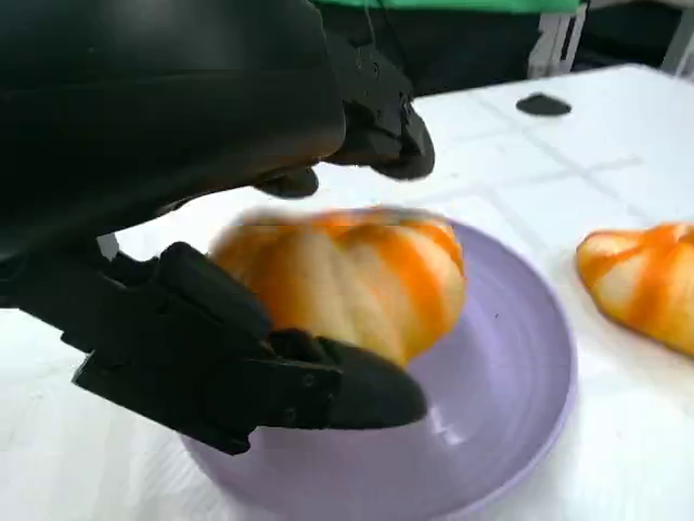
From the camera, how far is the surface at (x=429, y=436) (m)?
Around 0.197 m
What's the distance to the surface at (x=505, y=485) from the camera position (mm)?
Around 161 mm
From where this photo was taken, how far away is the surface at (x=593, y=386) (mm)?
Around 214 mm
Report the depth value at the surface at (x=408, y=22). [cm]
Around 64.5 cm
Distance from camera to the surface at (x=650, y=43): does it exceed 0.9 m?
Yes
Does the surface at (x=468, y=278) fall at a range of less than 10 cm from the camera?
No
